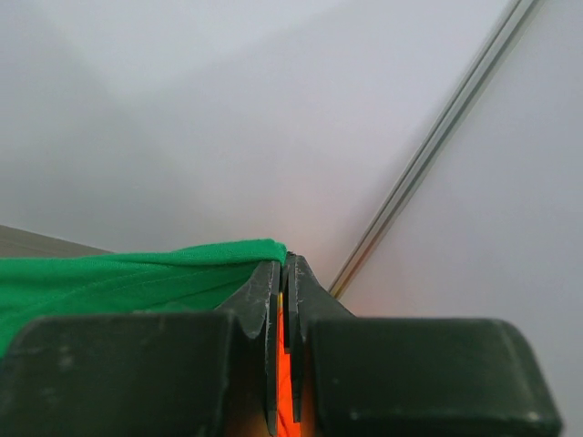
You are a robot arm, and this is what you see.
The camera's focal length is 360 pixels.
For this image, determine the depth of the spot at (482, 233). A rough figure will do.
517mm
How much deeper does the spot at (18, 167) sit in the image than the spot at (385, 72)? A rough figure will do.
112mm
How much distance separates the camera from the spot at (456, 79)? A rough figure will do.
611mm
what is distance between the spot at (456, 79) and the spot at (18, 167)
A rough figure will do.
858mm
What's the distance to the spot at (476, 29) from the camera position? A rough figure will do.
562mm
Let me know the depth of the spot at (249, 175). A rough figure will do.
732mm
How far away does the spot at (240, 99) sit from the point where this was shot? A rough figure will do.
636mm
